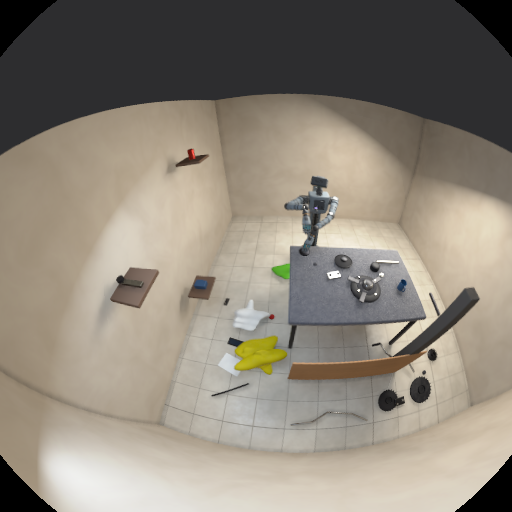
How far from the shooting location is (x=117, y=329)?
3.566 feet

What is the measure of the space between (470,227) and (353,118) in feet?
7.947

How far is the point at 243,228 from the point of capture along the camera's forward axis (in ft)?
12.027

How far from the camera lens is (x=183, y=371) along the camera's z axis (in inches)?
70.49

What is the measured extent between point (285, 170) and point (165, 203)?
7.560ft

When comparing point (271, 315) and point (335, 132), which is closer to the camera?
point (271, 315)

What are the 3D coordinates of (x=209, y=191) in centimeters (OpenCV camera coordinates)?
(-69.3, -96.1, 274.8)

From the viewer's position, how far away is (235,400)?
1555 millimetres

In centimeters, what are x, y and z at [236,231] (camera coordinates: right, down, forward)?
(-36.4, -45.7, 361.2)

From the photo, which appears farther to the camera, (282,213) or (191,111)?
(282,213)

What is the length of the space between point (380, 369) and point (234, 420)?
1.473m

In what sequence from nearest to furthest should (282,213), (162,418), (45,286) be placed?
1. (45,286)
2. (162,418)
3. (282,213)

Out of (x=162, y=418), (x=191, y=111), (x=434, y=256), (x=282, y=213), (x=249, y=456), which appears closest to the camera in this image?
(x=249, y=456)

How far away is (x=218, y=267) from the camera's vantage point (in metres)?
2.951

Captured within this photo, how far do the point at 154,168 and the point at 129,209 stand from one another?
48.4cm

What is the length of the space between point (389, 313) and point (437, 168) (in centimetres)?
268.9

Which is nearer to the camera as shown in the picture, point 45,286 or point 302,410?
point 45,286

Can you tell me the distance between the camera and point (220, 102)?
97.57 inches

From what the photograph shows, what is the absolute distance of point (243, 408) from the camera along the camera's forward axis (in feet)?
4.886

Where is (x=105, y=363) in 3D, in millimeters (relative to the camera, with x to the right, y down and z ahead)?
(-1028, 734, 909)

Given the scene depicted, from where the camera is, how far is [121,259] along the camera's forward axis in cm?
117.2

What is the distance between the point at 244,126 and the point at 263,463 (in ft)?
13.298

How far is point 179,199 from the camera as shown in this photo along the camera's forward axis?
6.369ft
